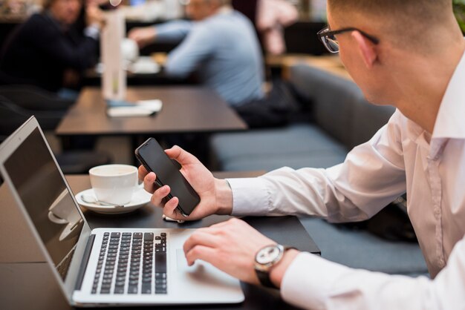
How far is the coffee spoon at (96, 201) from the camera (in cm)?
136.5
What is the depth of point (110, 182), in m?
1.341
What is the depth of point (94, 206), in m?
1.337
